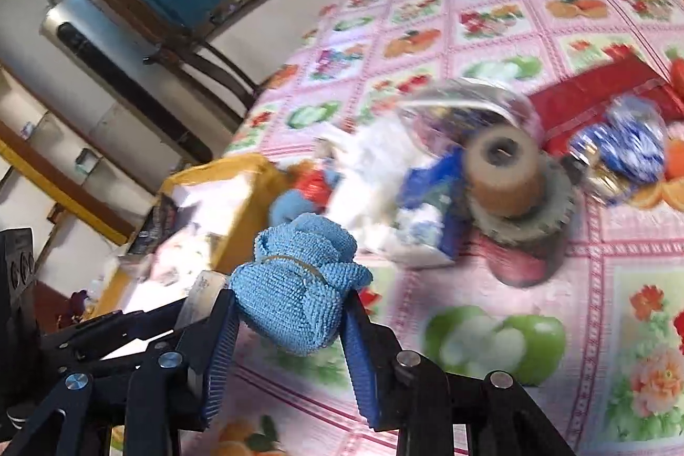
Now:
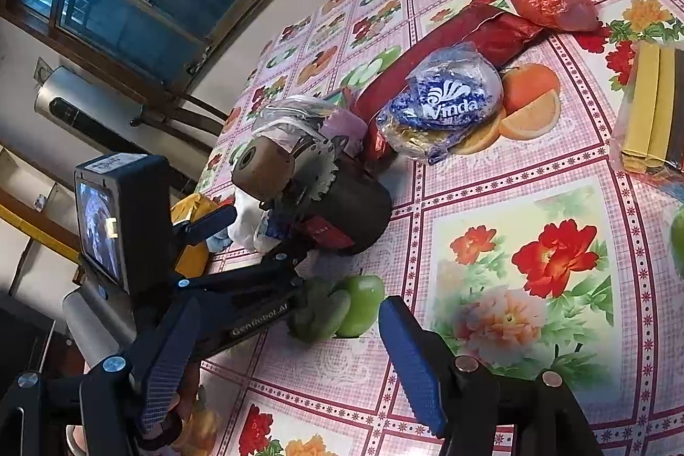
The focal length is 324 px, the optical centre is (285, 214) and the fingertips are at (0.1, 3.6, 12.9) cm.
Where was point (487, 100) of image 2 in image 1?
[663, 164]
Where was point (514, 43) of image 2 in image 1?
[672, 115]
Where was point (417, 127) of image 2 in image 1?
[613, 169]
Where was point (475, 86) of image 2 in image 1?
[659, 148]
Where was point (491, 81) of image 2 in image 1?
[664, 146]
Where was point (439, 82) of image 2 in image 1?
[636, 131]
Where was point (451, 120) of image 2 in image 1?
[642, 174]
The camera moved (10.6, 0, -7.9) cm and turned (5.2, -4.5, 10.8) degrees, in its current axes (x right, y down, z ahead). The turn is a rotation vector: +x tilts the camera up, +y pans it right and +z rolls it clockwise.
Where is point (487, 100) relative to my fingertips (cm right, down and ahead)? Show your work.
Same point in image 1: (663, 164)
Lens distortion: too large to triangulate
Depth by eye ~ 14.9 cm
Right of the camera ~ 11.5 cm
Down from the camera ~ -6.5 cm
Offset = (right, down, depth) - fingertips = (11.5, -6.5, 14.9) - (0.1, 3.6, 12.9) = (11.4, -10.1, 2.0) cm
Between the fingers? no
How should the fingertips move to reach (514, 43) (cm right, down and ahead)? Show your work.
Same point in image 1: (672, 115)
Lens distortion: too large to triangulate
Depth by eye ~ 14.7 cm
Right of the camera ~ 14.7 cm
Down from the camera ~ -11.0 cm
Offset = (right, down, depth) - fingertips = (14.7, -11.0, 14.7) - (0.1, 3.6, 12.9) = (14.6, -14.6, 1.8) cm
Between the fingers? no
